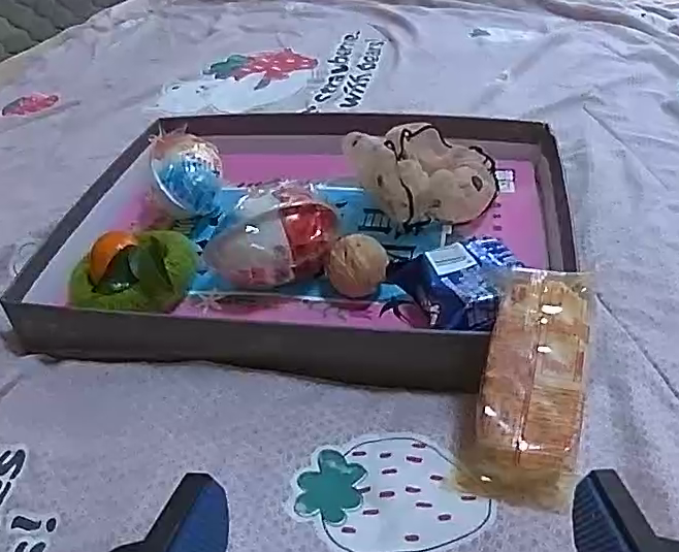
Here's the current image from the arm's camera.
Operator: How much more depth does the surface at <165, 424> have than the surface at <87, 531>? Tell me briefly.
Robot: Just about 46 millimetres.
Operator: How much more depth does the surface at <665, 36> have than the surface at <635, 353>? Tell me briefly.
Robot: Just about 378 millimetres.
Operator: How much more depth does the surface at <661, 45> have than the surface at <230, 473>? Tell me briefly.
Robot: Just about 379 millimetres.
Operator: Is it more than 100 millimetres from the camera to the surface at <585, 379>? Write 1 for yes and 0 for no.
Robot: 1
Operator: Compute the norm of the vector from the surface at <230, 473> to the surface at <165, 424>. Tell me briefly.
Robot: About 45 millimetres.
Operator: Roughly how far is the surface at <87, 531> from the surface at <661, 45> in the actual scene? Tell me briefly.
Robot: Around 716 millimetres.
